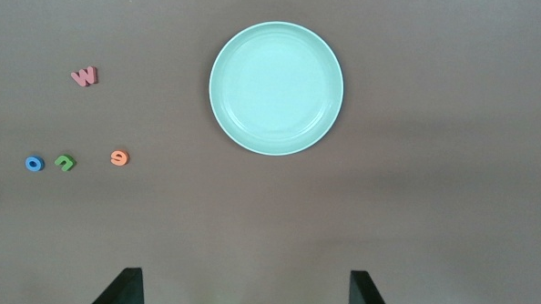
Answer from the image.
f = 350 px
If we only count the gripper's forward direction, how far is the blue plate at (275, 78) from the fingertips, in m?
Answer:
around 0.389 metres
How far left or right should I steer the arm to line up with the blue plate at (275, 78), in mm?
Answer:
right by 19 millimetres
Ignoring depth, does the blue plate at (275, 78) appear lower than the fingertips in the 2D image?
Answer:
no
